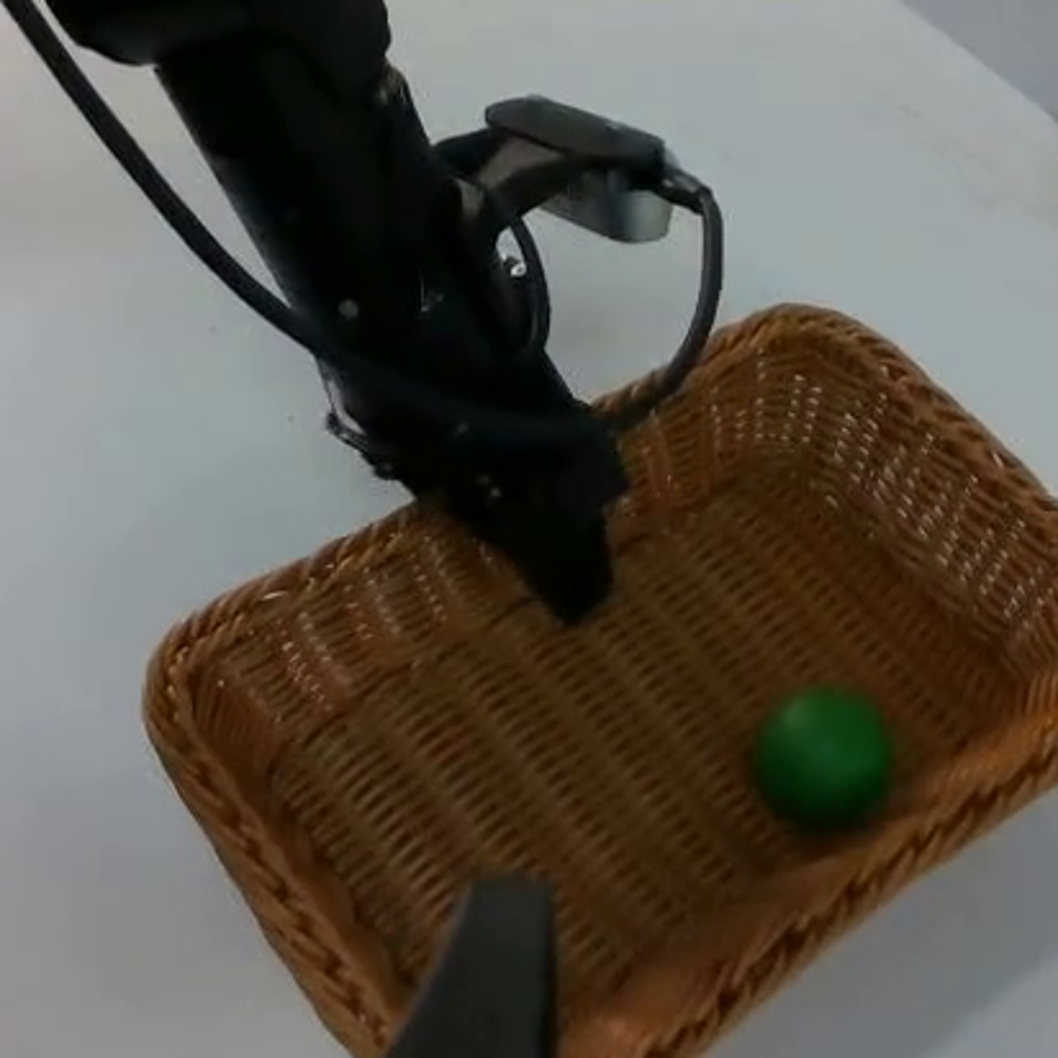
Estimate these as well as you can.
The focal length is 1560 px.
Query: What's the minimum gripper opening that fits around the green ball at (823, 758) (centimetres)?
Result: About 4.4 cm.
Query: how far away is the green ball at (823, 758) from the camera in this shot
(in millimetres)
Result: Roughly 492 mm.
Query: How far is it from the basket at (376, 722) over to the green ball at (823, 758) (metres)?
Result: 0.147 m
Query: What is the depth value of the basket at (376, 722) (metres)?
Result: Estimated at 0.525 m.
